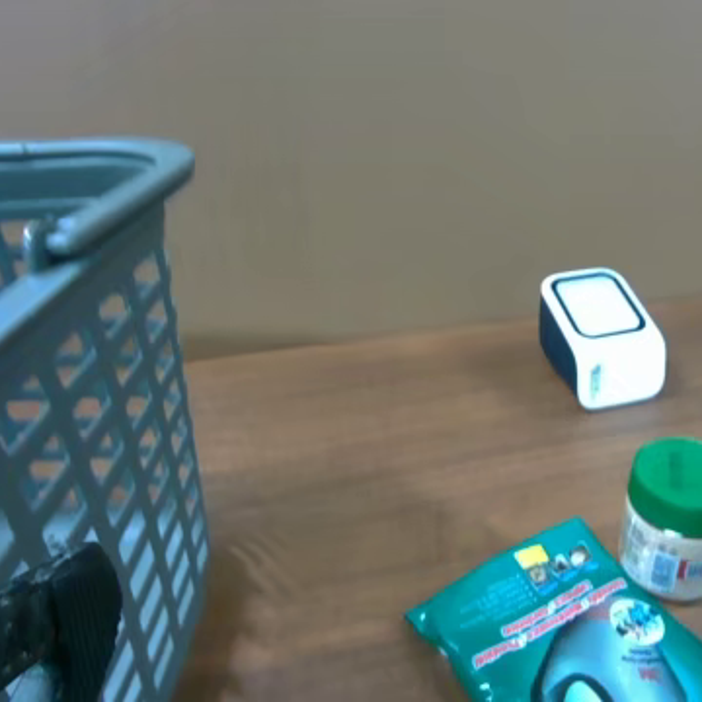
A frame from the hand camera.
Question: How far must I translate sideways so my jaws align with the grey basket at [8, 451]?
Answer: Left 131mm

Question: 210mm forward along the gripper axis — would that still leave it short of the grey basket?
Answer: No

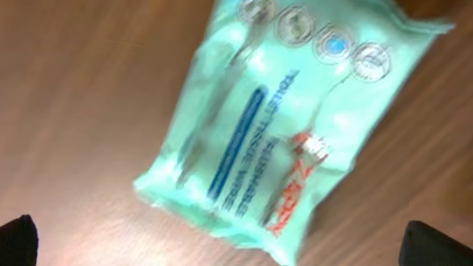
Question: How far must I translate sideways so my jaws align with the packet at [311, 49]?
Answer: Right 33mm

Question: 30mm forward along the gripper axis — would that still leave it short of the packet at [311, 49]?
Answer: Yes

